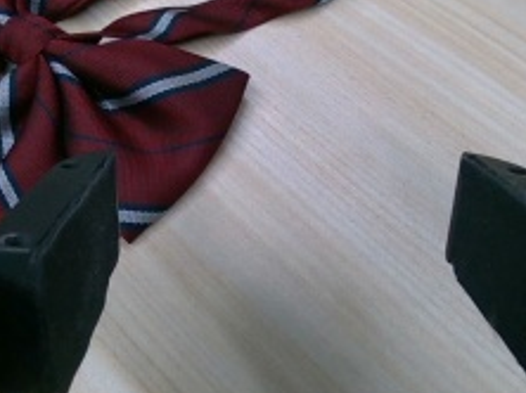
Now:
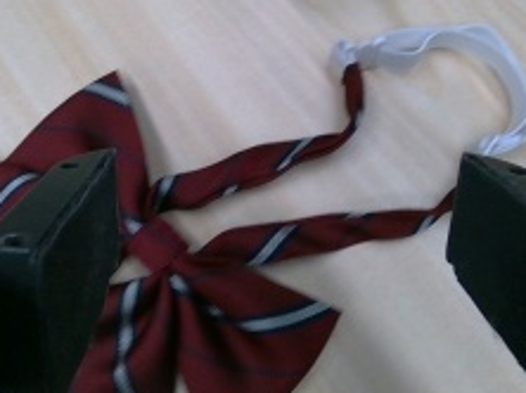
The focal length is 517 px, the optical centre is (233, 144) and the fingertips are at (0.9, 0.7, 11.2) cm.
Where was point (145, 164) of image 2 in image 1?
out of view
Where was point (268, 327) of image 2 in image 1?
[168, 88]
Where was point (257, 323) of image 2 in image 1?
[153, 85]
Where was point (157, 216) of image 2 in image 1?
[34, 15]
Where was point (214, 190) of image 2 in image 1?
out of view
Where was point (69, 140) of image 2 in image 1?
out of view
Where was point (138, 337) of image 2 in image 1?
[20, 132]
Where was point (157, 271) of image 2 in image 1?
[32, 56]
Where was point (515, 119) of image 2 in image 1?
out of view
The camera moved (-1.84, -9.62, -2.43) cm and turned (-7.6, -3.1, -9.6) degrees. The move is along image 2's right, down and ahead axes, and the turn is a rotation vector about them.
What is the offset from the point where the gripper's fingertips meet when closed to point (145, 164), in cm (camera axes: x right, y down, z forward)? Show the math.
In image 1: out of view, so can't triangulate
Depth ~ 18.8 cm
Right of the camera = (x - centre x) * depth / focal length = (145 - 233) * 18.8 / 517 = -3.2 cm
Down from the camera = (y - centre y) * depth / focal length = (164 - 144) * 18.8 / 517 = 0.7 cm
Offset = (right, down, depth) - fingertips = (-3.2, 0.7, 18.8) - (0.9, 0.7, 11.2) = (-4.1, 0.0, 7.6) cm
Is that point where the fingertips would close? no
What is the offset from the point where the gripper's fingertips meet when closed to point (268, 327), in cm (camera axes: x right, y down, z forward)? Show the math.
In image 1: (168, 88)
Lens distortion: small
Without the rotation = (168, 88) rotated by (7.6, 3.1, 9.6) degrees = (211, 10)
Parallax in y = 10 - 327 = -317 px
Pixels from centre = 10 - 144 = -134 px
Depth = (focal length * move down - pixels from centre * move ahead) / parallax = (517 * (-9.62) - (-134) * (-2.43)) / (-317) = (-4973.54 - 325.62) / (-317) = -5299.16 / (-317) = 16.7 cm
Right of the camera = (x - centre x) * depth / focal length = (268 - 233) * 16.7 / 517 = 1.1 cm
Down from the camera = (y - centre y) * depth / focal length = (327 - 144) * 16.7 / 517 = 5.9 cm
Offset = (right, down, depth) - fingertips = (1.1, 5.9, 16.7) - (0.9, 0.7, 11.2) = (0.2, 5.2, 5.5) cm
Is that point where the fingertips would close? no
